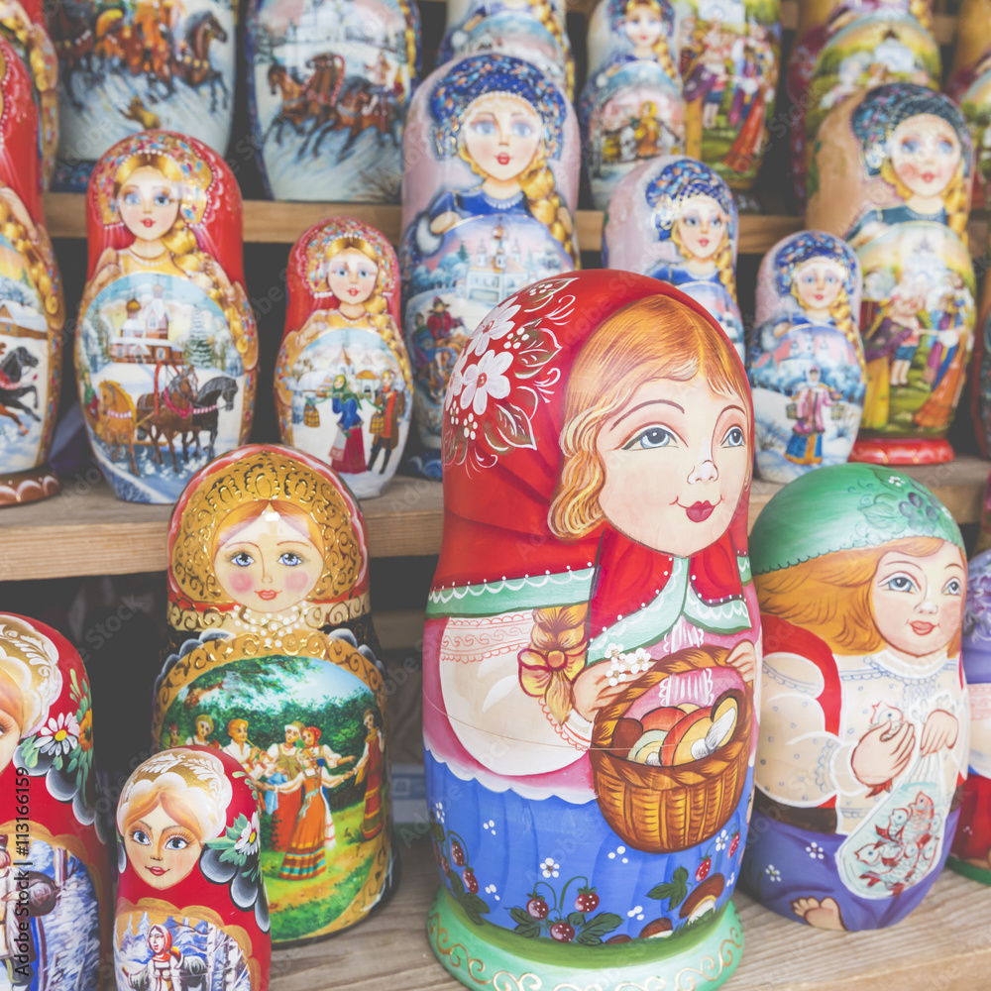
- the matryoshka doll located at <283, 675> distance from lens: 50.8 cm
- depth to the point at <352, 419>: 60.5 cm
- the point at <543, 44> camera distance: 69.7 cm
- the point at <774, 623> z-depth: 53.6 cm
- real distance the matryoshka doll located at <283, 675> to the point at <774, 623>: 18.1 cm
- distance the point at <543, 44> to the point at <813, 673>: 34.4 cm
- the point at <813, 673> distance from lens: 52.6 cm
